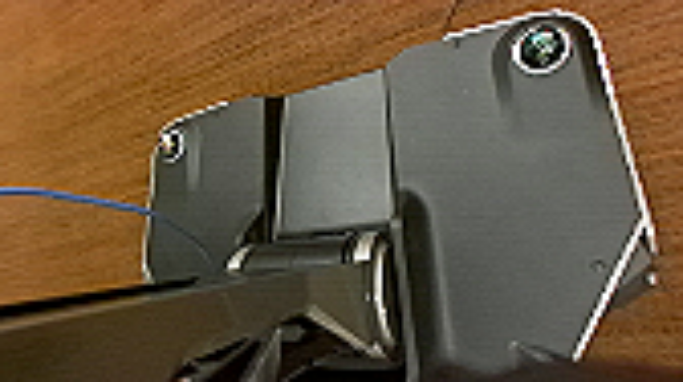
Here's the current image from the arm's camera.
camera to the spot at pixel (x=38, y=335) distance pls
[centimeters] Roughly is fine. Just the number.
13
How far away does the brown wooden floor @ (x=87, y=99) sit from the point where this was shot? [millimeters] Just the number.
959
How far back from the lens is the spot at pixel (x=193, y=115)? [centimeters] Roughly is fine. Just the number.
60
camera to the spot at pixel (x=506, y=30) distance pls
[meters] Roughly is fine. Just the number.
0.42
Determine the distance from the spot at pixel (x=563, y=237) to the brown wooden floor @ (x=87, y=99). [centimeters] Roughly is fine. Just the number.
110
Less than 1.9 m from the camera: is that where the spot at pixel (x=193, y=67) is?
Yes.
